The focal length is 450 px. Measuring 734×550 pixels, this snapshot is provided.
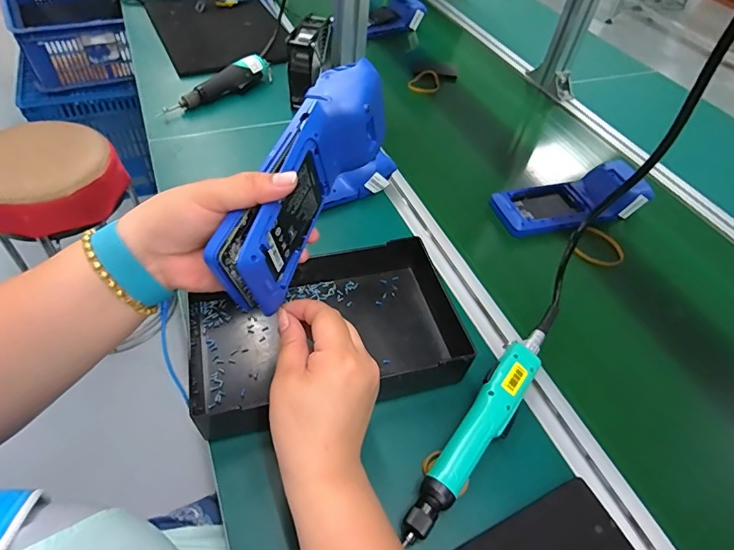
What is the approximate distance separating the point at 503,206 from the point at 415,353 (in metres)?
0.28

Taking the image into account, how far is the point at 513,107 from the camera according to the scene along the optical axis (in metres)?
0.99

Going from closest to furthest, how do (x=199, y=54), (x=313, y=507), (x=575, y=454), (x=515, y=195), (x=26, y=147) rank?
(x=313, y=507), (x=575, y=454), (x=515, y=195), (x=199, y=54), (x=26, y=147)

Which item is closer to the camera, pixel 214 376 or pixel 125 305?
pixel 125 305

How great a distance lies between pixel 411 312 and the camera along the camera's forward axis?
0.51 m

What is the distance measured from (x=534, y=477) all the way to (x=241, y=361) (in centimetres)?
29.4

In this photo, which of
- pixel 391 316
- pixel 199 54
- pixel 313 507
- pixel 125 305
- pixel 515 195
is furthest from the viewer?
pixel 199 54

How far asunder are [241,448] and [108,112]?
1514mm

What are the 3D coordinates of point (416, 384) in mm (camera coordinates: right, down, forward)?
(48, 105, 432)

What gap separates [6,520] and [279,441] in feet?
0.50

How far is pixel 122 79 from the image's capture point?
1452 millimetres

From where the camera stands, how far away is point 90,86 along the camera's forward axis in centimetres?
143.1

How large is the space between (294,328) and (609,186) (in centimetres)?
52.9

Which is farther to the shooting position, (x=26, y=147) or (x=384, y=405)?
(x=26, y=147)

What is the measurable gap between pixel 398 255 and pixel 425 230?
8.9 centimetres

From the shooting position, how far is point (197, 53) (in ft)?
2.88

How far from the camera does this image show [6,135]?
99.3 centimetres

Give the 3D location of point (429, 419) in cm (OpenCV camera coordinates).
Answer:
(6.0, 13.8, 43.0)

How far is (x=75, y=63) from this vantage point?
1.37m

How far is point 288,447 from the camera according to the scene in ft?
0.96

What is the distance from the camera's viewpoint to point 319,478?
0.29 m

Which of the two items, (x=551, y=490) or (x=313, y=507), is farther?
(x=551, y=490)

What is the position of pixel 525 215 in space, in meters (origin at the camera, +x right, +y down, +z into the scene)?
(0.225, -0.085, 0.636)
